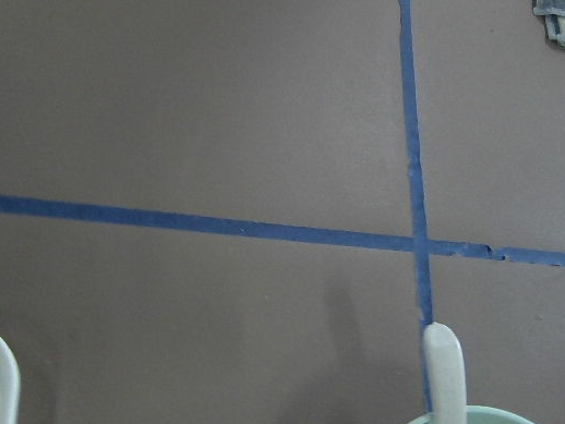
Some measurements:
Which of pixel (x=269, y=374) and pixel (x=275, y=126) is at the greater distance from the camera?
=> Pixel (x=275, y=126)
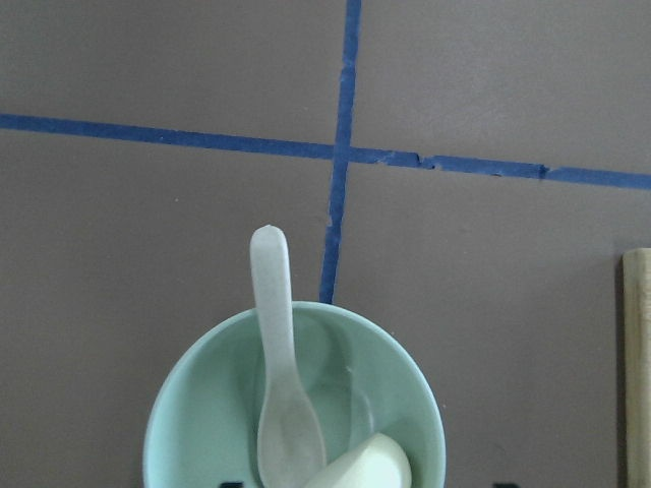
Which of pixel (x=382, y=371) and pixel (x=575, y=231) is at the greater distance from the camera?
=> Pixel (x=575, y=231)
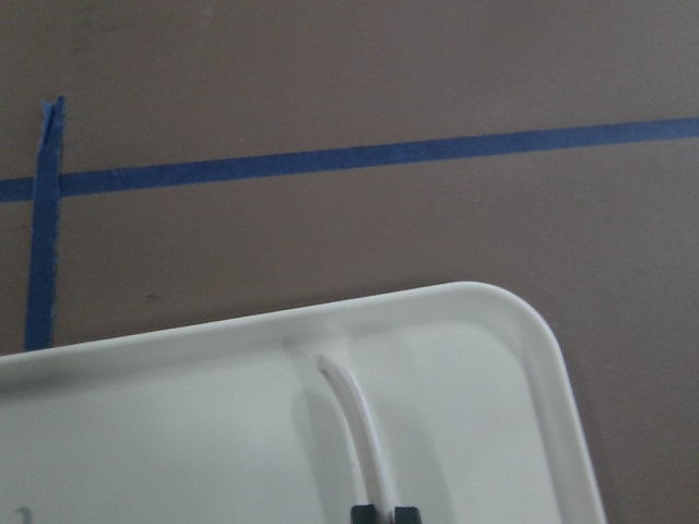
Which of pixel (x=583, y=48) and pixel (x=442, y=456) is at the greater distance from the camera?
=> Pixel (x=583, y=48)
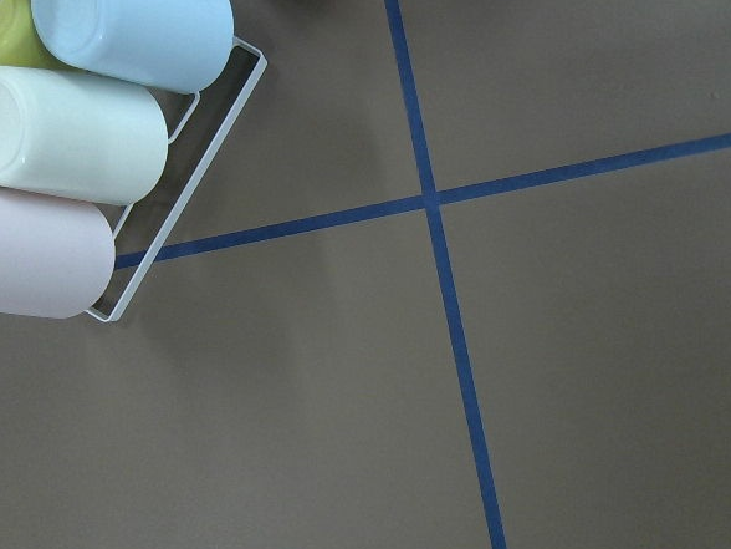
Which of pixel (x=645, y=320) and pixel (x=32, y=92) is at the greater distance from the camera?
=> Pixel (x=645, y=320)
